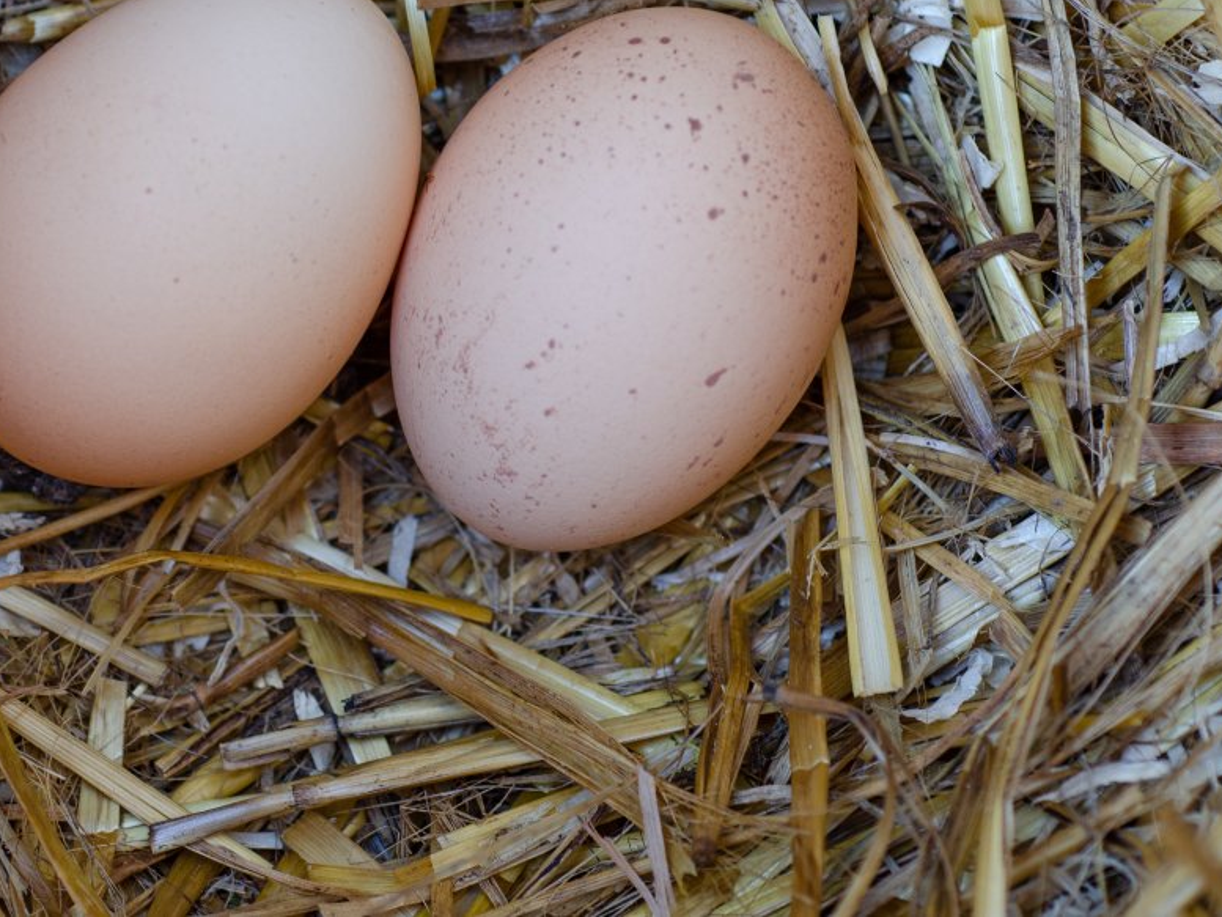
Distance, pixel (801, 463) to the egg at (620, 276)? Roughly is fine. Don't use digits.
Four centimetres
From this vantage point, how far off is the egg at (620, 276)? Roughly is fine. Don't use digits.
Seventeen centimetres
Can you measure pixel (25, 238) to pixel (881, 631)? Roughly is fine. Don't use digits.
Nine centimetres
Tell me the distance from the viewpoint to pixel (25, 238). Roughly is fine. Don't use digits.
Eighteen centimetres
